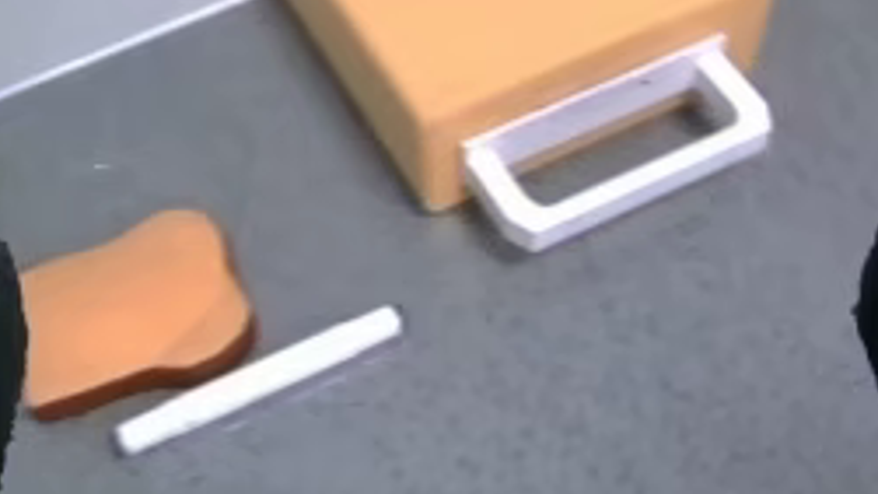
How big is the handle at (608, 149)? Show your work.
Physical span ≈ 14.9 cm
Edges: (485, 204), (751, 87)
Span in the image = sqrt((751 - 485)^2 + (204 - 87)^2) = 291 px
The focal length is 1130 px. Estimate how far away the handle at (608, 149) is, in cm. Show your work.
Depth = focal length * physical span / span in the image = 1130 * 14.9 / 291 = 57.9 cm
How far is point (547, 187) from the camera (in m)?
0.587
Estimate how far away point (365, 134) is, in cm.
62.2
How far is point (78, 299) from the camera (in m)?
0.553
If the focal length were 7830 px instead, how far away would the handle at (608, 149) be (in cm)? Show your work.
Depth = focal length * physical span / span in the image = 7830 * 14.9 / 291 = 400.9 cm
